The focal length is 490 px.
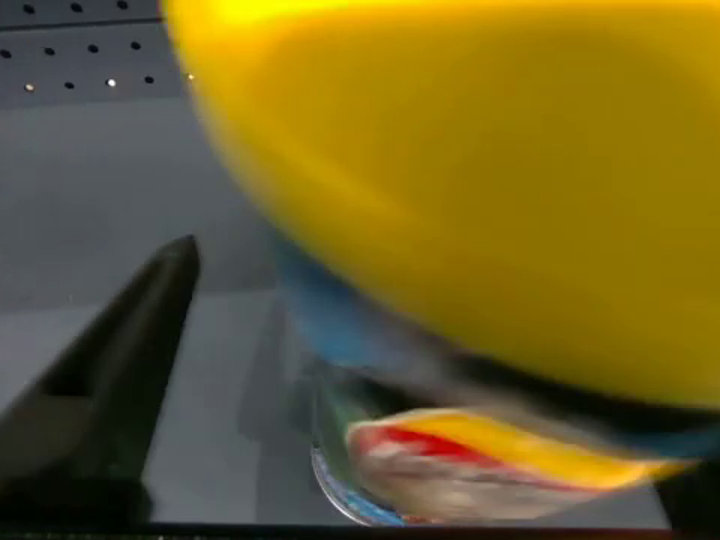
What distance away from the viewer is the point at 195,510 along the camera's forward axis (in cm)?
19.6

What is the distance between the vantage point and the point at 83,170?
0.970 feet

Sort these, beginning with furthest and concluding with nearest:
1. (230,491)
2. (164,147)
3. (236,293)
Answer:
1. (164,147)
2. (236,293)
3. (230,491)

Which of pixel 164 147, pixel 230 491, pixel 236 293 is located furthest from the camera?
pixel 164 147

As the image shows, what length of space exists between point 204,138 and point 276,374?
0.171m

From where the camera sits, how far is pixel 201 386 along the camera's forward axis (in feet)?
0.744

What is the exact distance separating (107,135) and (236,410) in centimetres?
20.7

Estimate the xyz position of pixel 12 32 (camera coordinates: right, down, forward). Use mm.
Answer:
(-204, -140, 280)

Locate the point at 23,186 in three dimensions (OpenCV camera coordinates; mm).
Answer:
(-202, -50, 286)

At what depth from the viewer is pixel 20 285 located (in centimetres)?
25.1

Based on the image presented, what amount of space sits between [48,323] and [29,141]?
0.138 meters

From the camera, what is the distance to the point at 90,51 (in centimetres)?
29.7

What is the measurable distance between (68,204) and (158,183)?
0.052 metres

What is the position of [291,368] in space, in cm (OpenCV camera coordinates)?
(-3.3, 4.7, 23.4)

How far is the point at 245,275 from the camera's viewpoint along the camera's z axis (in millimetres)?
263

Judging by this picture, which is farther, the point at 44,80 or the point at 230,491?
the point at 44,80

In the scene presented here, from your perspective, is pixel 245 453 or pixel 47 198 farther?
pixel 47 198

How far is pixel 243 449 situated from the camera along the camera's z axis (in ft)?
0.695

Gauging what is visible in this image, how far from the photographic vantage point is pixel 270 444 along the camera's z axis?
213 millimetres

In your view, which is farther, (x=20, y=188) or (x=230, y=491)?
(x=20, y=188)

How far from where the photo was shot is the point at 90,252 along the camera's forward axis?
26.5 centimetres

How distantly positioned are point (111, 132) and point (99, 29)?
61 millimetres

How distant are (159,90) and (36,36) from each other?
7.3cm
